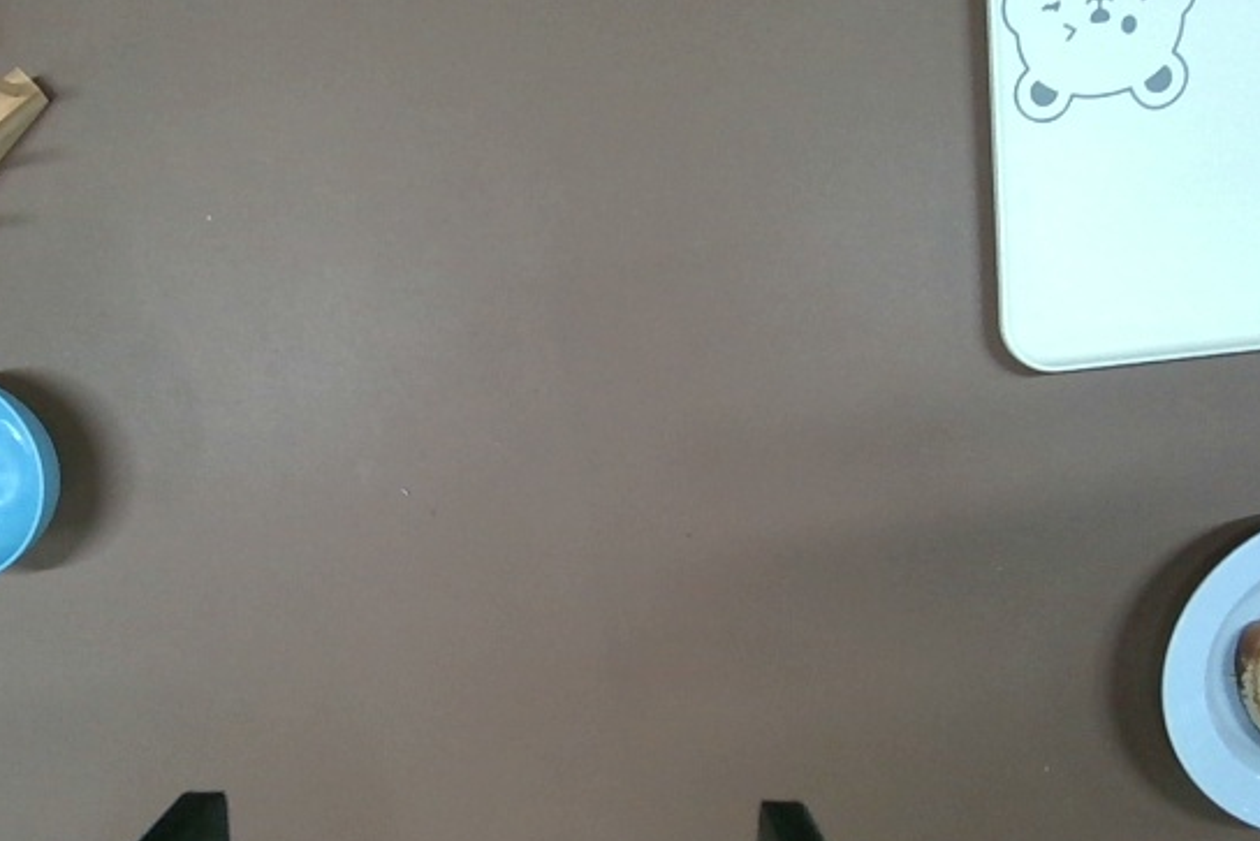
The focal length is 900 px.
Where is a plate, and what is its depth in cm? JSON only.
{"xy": [1226, 756], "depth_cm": 58.1}
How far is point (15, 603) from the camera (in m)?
0.611
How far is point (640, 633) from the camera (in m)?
0.604
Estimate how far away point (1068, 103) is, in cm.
55.1
